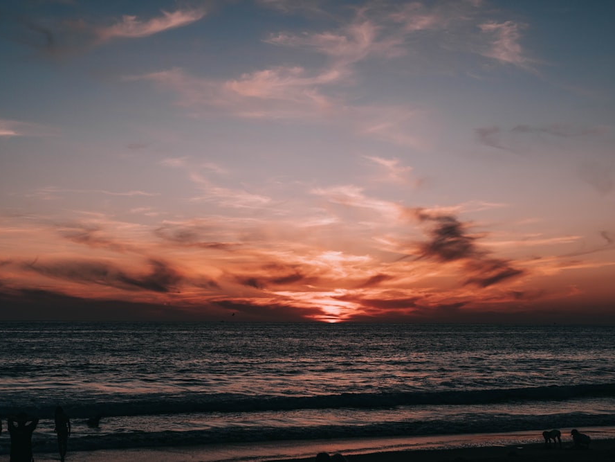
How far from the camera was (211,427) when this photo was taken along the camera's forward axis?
83.0 ft

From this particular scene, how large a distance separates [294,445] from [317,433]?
2.38 metres

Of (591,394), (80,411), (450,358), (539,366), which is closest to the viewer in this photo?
(80,411)

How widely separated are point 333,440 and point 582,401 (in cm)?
2058

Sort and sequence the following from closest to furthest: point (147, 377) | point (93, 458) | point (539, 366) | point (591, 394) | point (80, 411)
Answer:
point (93, 458), point (80, 411), point (591, 394), point (147, 377), point (539, 366)

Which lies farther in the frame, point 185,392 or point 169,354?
point 169,354

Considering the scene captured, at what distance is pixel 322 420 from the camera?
1073 inches

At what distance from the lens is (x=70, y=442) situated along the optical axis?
21.2 m

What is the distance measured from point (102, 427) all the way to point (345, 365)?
127 feet

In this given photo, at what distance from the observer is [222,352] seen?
7994cm

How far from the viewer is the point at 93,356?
6907cm

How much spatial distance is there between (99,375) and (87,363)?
11912mm

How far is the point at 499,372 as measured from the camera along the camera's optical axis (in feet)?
169

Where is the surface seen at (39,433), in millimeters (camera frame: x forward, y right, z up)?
(22566, -11463, -8688)

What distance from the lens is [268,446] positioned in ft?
70.4

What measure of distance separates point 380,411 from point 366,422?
4040 mm

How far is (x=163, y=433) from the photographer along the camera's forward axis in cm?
2352

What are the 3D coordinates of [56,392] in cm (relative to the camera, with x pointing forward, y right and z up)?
(3707, -1766, -1135)

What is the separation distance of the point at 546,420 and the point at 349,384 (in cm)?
1722

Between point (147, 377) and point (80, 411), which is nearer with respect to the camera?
point (80, 411)

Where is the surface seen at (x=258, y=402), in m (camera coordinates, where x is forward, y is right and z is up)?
(32.59, -3.04, -10.63)

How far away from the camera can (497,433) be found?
2413 centimetres

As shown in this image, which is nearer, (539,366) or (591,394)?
(591,394)
